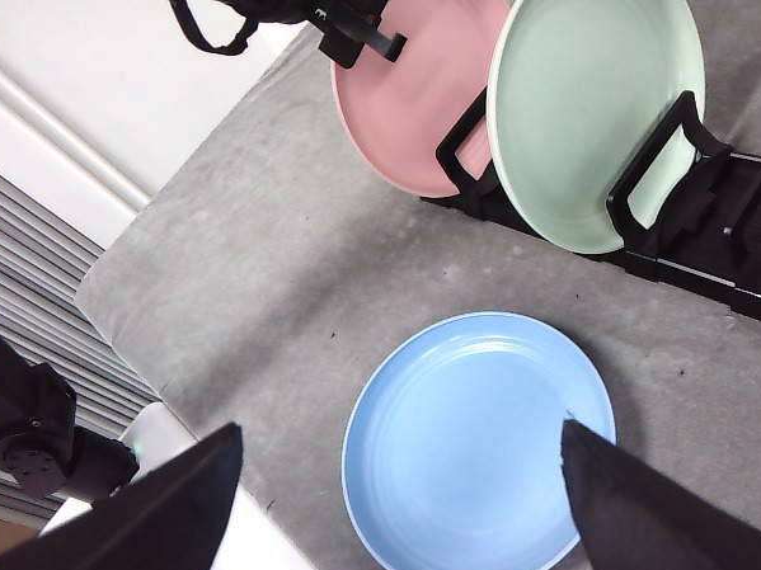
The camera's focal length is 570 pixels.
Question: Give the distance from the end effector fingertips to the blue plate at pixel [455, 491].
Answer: ~29.7 centimetres

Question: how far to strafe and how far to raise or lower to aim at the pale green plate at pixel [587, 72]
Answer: right: 12.8 centimetres and up: 7.7 centimetres

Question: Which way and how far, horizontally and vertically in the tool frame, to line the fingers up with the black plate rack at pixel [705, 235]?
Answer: right: 21.7 centimetres and down: 3.2 centimetres

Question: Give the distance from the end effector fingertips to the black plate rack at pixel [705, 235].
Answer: ~36.8 centimetres

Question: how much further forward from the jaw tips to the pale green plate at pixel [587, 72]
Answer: ~32.4 centimetres

